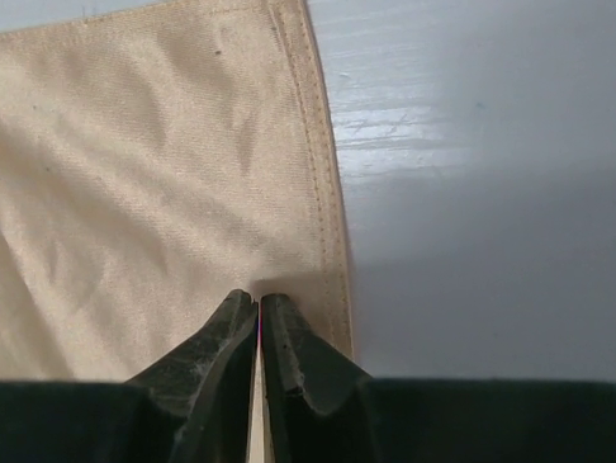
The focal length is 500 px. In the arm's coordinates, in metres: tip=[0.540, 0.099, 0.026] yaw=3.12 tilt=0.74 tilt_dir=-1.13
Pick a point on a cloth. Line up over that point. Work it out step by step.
Cloth: at (93, 165)
Going straight down, the gripper lands at: (267, 291)
Offset right in the image ≈ -0.064 m
Offset up in the image ≈ 0.038 m
Image right, in the arm's axes = (cos(yaw), sin(yaw)) = (cos(3.12), sin(3.12)) = (-1.000, 0.022)
Image up, in the arm's axes = (-sin(yaw), cos(yaw)) = (-0.022, -1.000)
Move = offset right * image right + offset up * image up = -0.064 * (-1.000, 0.022) + 0.038 * (-0.022, -1.000) = (0.063, -0.039) m
Target = tip + move = (0.540, 0.099) + (0.063, -0.039) = (0.603, 0.060) m
Length of the move = sqrt(0.063^2 + (-0.039)^2) = 0.074 m
Lined up before moving (within 0.02 m)? 0.074 >= 0.02, so no
